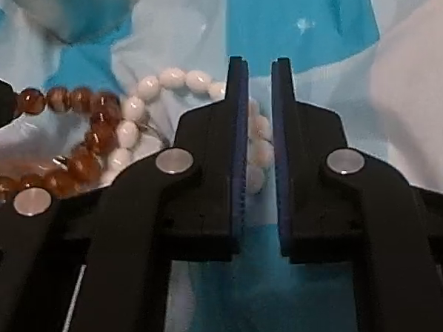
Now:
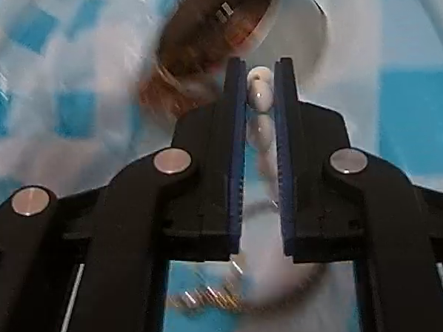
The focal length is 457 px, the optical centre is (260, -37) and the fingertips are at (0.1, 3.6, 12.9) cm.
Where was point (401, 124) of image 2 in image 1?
[254, 7]
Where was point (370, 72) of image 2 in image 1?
out of view
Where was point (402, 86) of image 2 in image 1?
out of view
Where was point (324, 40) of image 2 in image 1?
out of view
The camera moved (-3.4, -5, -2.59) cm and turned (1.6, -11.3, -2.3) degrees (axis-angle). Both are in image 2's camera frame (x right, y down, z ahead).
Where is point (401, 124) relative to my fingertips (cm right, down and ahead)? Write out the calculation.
Same point in image 1: (254, 7)
Lens distortion: too large to triangulate
Estimated depth ≈ 19.0 cm
Right of the camera ≈ 6.4 cm
Down from the camera ≈ 7.3 cm
From the fingertips = (right, down, depth) − fingertips = (6.4, 7.3, 19.0) − (0.1, 3.6, 12.9) = (6.3, 3.7, 6.1) cm
Would the fingertips close on that exact spot? no
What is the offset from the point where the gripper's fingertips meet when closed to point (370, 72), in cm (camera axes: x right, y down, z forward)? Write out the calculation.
Same point in image 1: out of view, so can't triangulate
Estimated depth ≈ 21.7 cm
Right of the camera ≈ 5.4 cm
Down from the camera ≈ 5.4 cm
From the fingertips = (right, down, depth) − fingertips = (5.4, 5.4, 21.7) − (0.1, 3.6, 12.9) = (5.3, 1.8, 8.8) cm
Would the fingertips close on that exact spot? no
